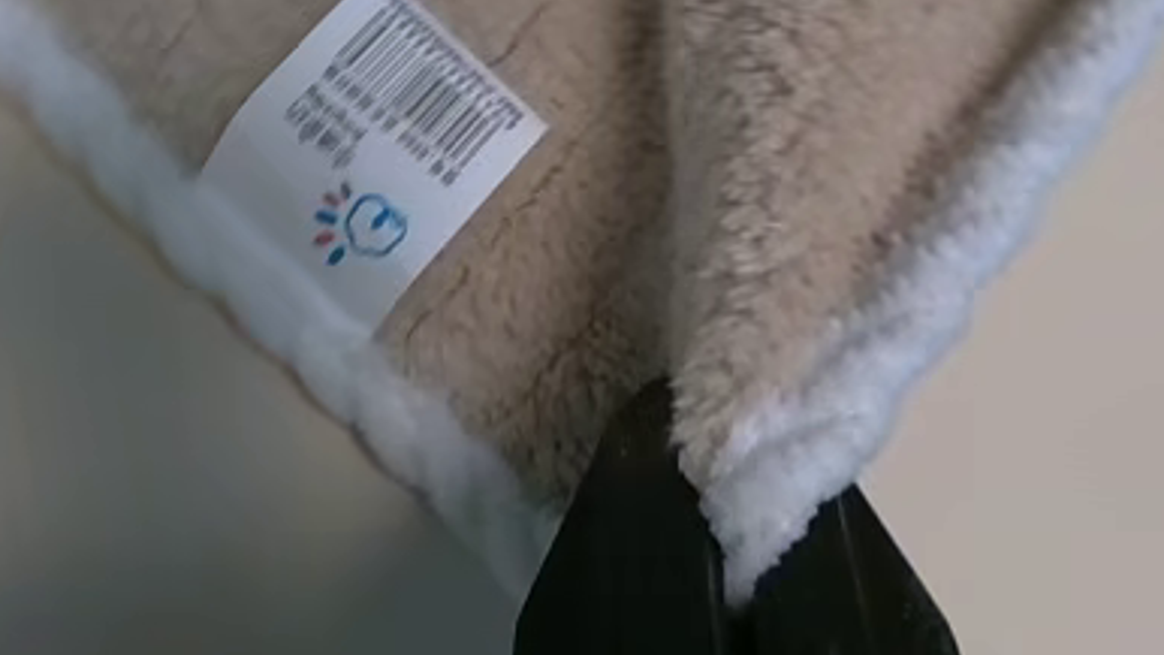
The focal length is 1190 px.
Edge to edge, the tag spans 0.026 m.
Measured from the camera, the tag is 0.114 m away.
